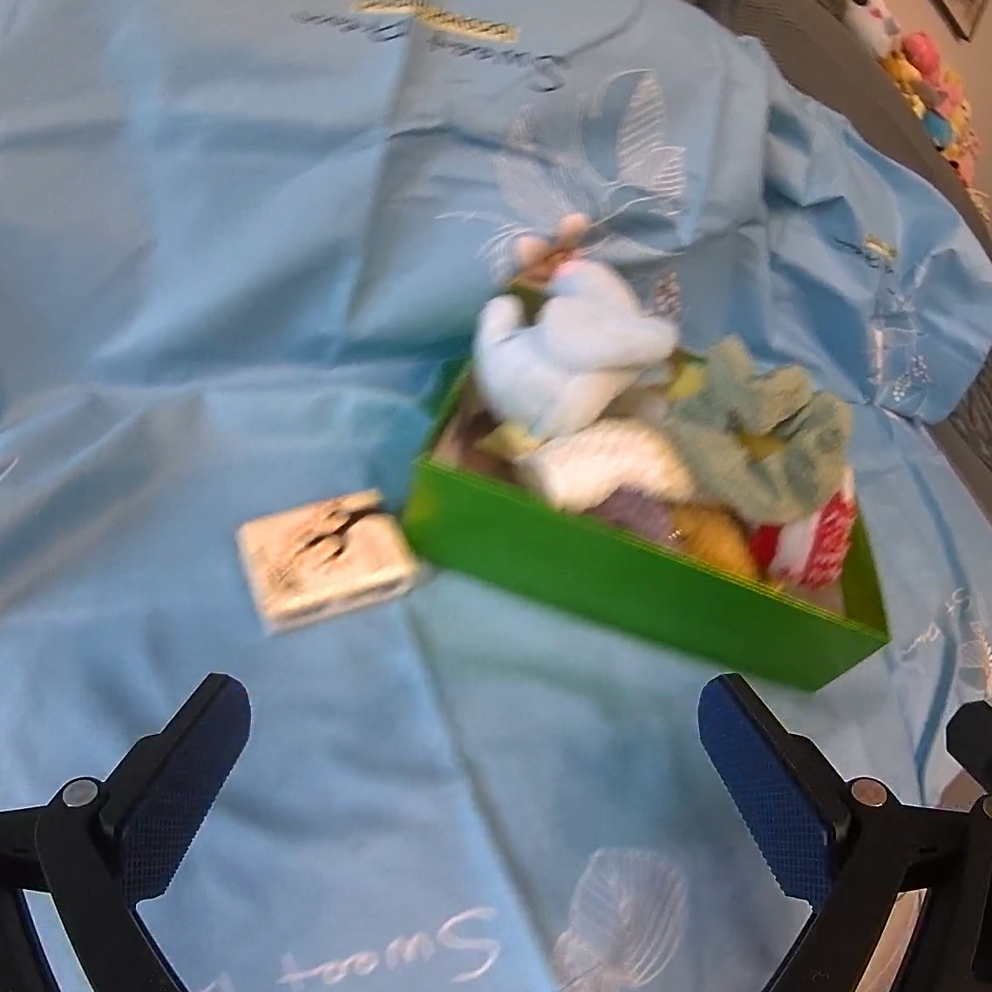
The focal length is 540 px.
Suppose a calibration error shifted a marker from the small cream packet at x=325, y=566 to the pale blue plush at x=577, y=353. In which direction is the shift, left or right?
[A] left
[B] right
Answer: B
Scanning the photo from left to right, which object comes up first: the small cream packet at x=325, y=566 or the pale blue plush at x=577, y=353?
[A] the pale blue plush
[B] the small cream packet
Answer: B
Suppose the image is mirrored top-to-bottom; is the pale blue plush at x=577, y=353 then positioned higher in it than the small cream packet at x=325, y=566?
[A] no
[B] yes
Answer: A
